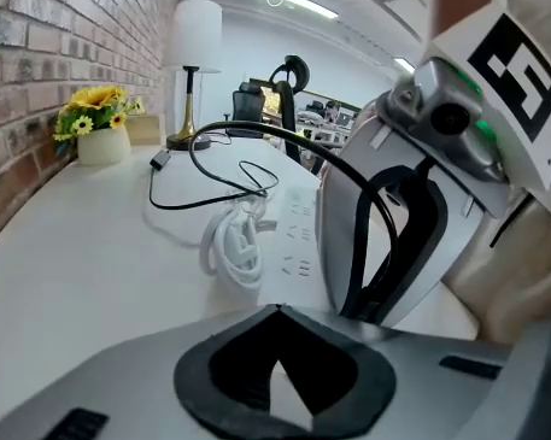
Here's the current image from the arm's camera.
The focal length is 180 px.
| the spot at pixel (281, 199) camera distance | 11.7 inches |
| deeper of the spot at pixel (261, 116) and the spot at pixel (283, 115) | the spot at pixel (261, 116) |
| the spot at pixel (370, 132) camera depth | 3.9 inches |
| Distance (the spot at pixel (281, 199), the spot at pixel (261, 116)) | 115.4 inches |
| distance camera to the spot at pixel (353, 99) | 155.6 inches |
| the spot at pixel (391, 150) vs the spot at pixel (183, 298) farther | the spot at pixel (183, 298) |
